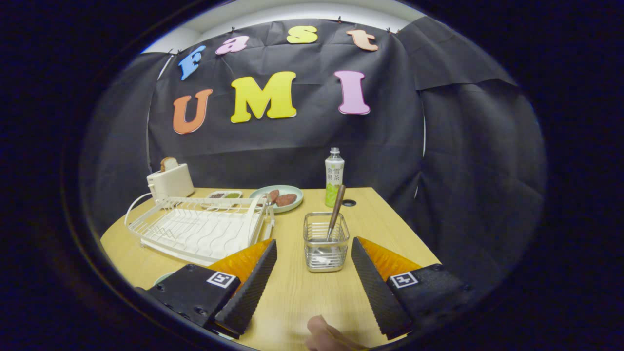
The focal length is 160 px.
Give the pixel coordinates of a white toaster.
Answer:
[170, 181]

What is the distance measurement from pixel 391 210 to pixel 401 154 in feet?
1.323

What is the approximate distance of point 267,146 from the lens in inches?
28.51

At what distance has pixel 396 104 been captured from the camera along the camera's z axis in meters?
0.655

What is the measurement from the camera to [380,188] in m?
0.794

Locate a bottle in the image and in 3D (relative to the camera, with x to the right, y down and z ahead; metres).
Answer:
[334, 175], at (0.058, -0.013, 0.497)

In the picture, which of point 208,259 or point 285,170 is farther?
point 285,170

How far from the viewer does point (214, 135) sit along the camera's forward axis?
2.221 ft

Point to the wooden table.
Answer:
(302, 297)

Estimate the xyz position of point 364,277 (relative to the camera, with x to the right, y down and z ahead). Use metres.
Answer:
(0.037, 0.087, 0.094)

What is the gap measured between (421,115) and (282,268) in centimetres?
97.9

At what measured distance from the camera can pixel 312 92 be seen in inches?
25.79

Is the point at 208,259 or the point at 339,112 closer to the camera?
the point at 208,259

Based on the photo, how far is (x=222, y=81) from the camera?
0.577 metres

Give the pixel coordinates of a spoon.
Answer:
(337, 207)

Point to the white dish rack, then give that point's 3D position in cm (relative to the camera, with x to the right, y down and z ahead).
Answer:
(195,227), at (-36.2, 16.5, 34.1)

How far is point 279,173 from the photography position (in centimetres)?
76.7

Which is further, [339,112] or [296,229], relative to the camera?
[339,112]

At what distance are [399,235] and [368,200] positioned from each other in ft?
0.879

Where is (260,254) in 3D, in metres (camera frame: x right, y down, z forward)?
(-0.047, 0.072, 0.111)

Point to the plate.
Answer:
[163,278]

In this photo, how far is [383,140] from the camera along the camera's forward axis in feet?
2.355

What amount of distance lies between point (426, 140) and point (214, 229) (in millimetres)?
1034
